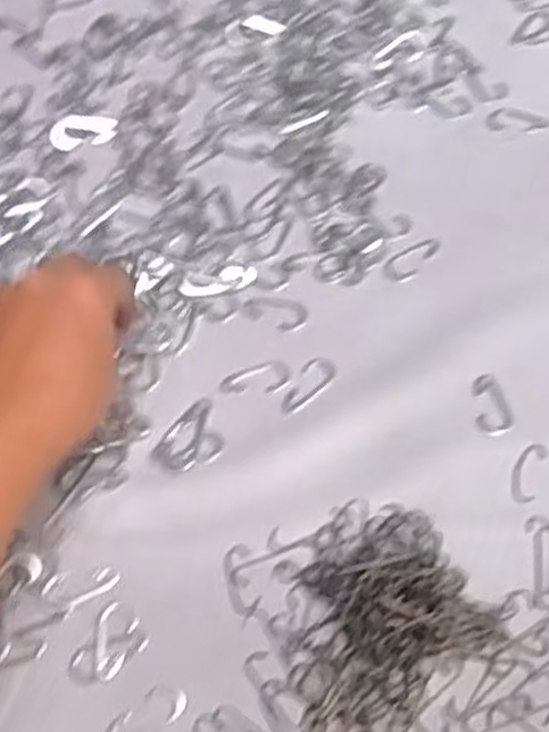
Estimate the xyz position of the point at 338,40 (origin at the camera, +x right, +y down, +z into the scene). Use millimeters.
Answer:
(43, -213, 599)

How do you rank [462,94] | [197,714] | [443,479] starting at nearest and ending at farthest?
1. [197,714]
2. [443,479]
3. [462,94]

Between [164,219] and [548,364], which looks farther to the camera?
[164,219]

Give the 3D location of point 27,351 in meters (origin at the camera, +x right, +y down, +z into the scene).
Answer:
(-0.107, -0.005, 0.394)

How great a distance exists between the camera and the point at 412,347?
49.9 cm

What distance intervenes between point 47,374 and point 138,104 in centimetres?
26.4

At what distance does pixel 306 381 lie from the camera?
488mm

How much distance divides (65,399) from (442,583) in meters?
0.20

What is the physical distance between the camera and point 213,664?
0.42 metres

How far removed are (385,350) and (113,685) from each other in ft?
0.76

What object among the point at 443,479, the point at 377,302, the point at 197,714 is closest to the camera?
the point at 197,714

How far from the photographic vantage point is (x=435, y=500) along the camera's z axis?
44.9cm

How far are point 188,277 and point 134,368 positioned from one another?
64 mm

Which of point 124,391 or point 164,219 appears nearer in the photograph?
point 124,391

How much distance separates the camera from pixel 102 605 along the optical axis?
432 millimetres

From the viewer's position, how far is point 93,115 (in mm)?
589

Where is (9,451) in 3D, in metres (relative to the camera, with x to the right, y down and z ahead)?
(-0.110, 0.037, 0.372)

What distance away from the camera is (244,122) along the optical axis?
0.58 meters

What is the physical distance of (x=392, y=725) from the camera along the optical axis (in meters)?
0.39

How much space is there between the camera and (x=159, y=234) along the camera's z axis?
1.771 feet

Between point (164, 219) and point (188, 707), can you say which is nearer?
point (188, 707)

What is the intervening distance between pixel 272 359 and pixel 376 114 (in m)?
0.19

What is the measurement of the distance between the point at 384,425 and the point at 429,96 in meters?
0.24
